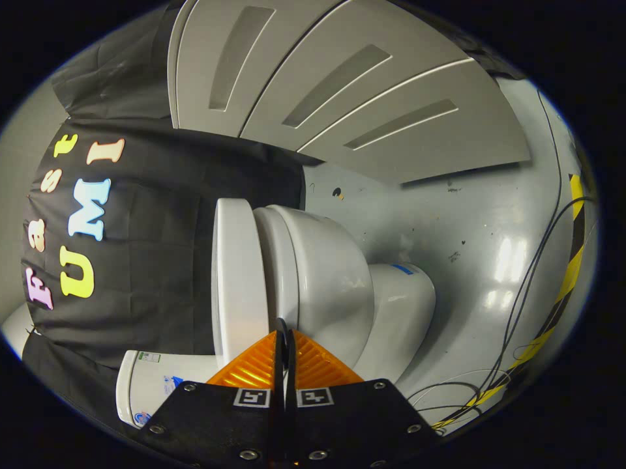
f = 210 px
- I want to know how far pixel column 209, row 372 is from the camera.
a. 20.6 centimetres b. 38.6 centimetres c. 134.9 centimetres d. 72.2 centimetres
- b.
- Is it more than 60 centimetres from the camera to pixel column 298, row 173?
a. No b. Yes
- b.
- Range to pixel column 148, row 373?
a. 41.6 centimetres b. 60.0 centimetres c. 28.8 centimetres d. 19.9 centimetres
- c.
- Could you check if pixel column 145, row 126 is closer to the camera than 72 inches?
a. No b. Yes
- b.
